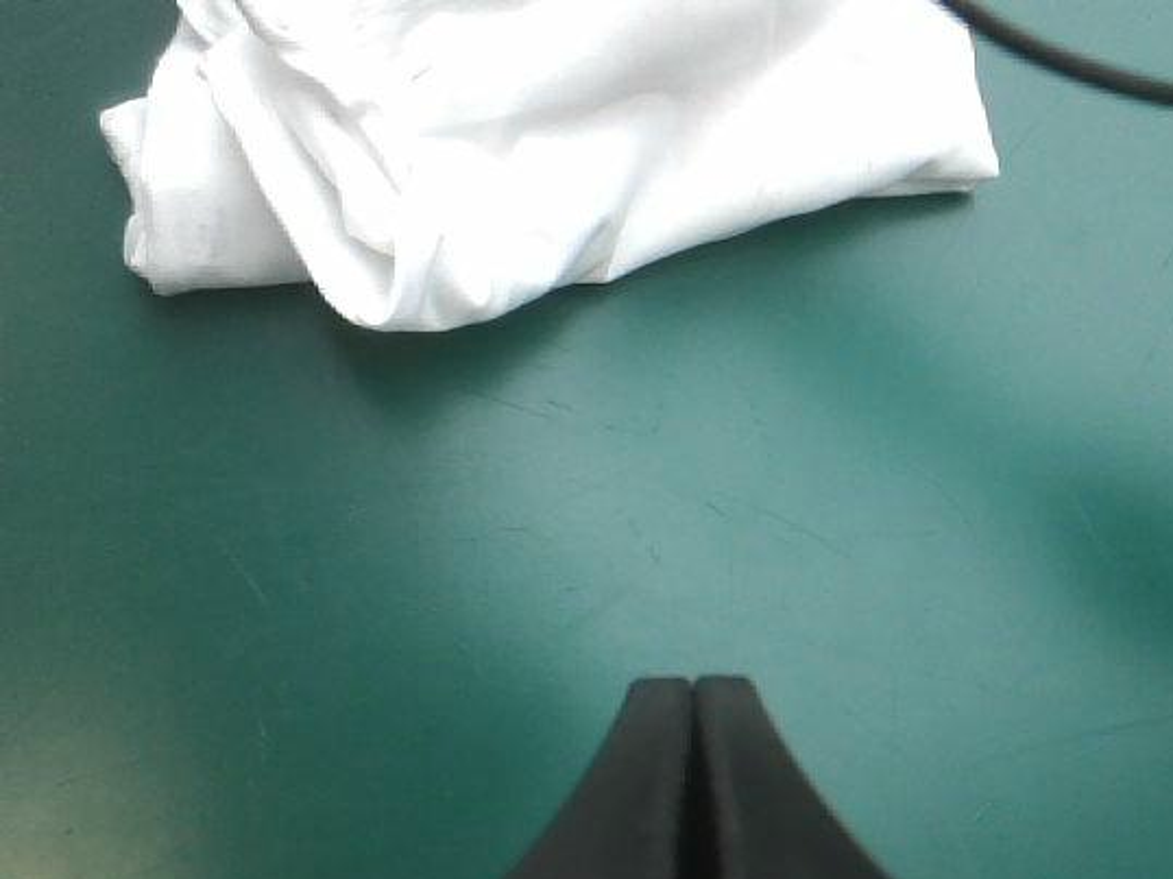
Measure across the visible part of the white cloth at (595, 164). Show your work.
Actual span ≈ 28.6 cm
Edge pixels: (118, 164), (995, 164)
Span in the image = 995 − 118 = 877 px
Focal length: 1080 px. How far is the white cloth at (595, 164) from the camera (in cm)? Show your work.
Distance = focal length × actual span ÷ span in the image = 1080 × 28.6 ÷ 877 = 35.2 cm
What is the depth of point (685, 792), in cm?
9.3
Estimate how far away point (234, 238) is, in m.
0.328
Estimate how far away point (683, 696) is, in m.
0.110
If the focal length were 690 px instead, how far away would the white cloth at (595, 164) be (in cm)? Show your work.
Distance = focal length × actual span ÷ span in the image = 690 × 28.6 ÷ 877 = 22.5 cm
